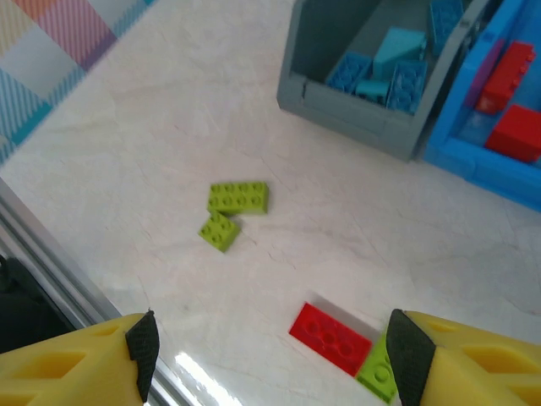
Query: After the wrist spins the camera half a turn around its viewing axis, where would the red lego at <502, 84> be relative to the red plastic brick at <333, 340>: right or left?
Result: left
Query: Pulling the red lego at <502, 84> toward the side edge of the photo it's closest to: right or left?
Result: right
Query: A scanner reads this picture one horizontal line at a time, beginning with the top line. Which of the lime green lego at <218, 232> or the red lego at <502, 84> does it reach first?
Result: the red lego
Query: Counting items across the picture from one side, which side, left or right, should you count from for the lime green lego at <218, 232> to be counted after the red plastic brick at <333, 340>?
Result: right
